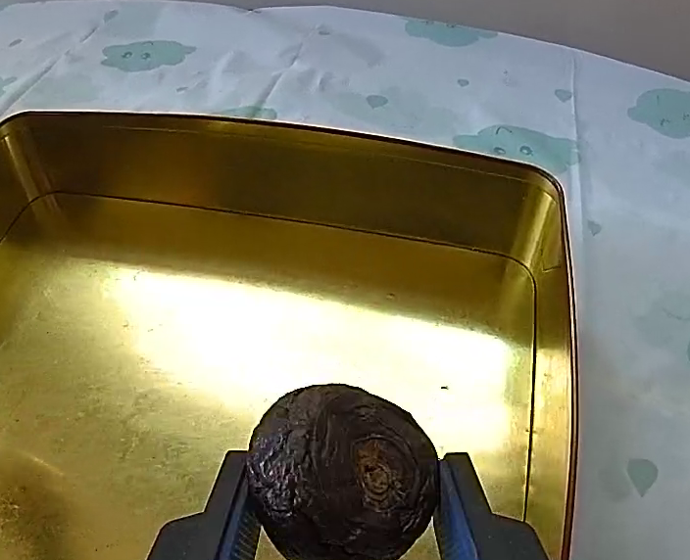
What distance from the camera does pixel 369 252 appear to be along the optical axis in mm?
243

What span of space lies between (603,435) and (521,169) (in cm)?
9.7

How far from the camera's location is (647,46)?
45.5 centimetres

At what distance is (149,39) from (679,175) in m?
0.346

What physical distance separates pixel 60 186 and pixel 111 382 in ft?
0.359

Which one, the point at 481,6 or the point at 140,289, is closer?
the point at 140,289

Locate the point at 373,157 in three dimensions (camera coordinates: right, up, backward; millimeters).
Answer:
(10, 44, -213)

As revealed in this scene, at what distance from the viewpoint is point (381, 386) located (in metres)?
0.203

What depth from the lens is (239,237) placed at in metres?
0.248

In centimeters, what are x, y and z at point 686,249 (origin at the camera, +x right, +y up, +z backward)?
(15.9, 1.6, -25.1)

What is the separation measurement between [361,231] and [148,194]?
0.094 metres

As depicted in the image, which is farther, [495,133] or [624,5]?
[624,5]

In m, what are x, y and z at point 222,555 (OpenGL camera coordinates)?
(-0.018, -0.041, -0.082)

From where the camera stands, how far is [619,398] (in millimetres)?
198

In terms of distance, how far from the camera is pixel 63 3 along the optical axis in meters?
0.437

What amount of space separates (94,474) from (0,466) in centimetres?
3.7

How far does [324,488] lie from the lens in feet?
0.322

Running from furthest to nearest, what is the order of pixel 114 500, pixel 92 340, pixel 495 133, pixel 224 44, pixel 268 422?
pixel 224 44
pixel 495 133
pixel 92 340
pixel 114 500
pixel 268 422

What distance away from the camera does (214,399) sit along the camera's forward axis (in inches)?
7.81

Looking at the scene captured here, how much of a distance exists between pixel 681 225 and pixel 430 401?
0.163 metres

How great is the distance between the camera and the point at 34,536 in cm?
16.2

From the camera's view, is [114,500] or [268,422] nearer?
[268,422]

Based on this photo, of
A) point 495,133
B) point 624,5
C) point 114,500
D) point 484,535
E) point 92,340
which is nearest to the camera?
point 484,535
